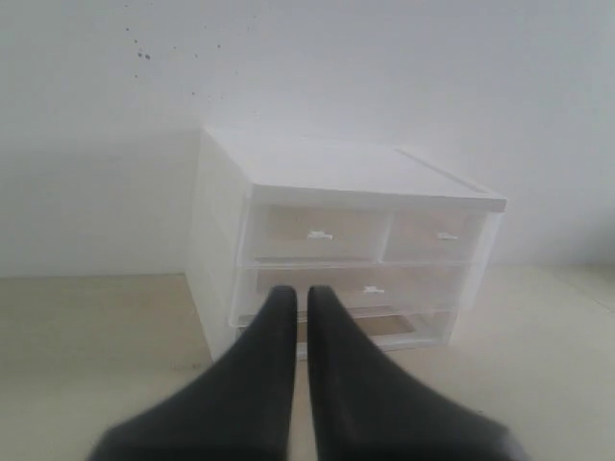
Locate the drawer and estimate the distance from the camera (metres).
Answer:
(317, 233), 0.530 metres

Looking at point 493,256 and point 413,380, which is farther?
point 493,256

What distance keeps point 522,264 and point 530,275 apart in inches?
1.85

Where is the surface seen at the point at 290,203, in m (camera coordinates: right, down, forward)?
(-0.015, -0.006, 0.485)

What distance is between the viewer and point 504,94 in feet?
2.675

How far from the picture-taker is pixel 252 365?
0.253 feet

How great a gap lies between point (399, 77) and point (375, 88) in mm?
43

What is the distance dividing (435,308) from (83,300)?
46.0 cm

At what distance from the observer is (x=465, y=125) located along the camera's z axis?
0.810 metres

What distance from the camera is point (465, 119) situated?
2.643 ft

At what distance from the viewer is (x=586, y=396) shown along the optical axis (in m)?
0.617

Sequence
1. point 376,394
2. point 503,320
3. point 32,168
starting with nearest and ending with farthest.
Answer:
point 376,394 → point 32,168 → point 503,320

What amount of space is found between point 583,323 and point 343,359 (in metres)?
0.878

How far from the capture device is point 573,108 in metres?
0.886

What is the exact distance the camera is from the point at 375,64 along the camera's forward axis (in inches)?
27.71

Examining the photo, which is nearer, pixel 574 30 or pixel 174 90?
pixel 174 90

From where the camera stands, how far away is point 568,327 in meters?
0.782

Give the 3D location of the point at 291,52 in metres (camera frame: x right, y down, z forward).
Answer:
(-0.019, -0.215, 0.650)
